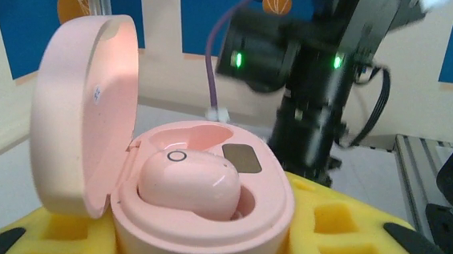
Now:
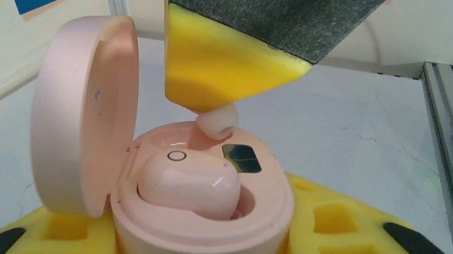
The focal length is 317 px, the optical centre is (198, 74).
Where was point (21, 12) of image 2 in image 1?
[14, 77]
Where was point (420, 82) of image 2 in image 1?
[393, 153]
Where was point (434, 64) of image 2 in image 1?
[405, 136]
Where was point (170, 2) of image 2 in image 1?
moved
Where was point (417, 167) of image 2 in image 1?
hidden
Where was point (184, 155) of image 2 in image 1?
moved
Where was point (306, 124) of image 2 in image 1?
hidden
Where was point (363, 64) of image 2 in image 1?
hidden
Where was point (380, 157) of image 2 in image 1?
hidden
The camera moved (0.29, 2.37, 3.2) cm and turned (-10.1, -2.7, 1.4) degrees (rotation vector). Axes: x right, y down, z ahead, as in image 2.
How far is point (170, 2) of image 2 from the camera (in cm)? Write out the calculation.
Match in image 1: it moved, so can't triangulate
Depth by eye ≈ 6.2 cm
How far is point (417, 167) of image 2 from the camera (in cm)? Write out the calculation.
Match in image 1: hidden, so can't triangulate
Depth by eye ≈ 39.4 cm
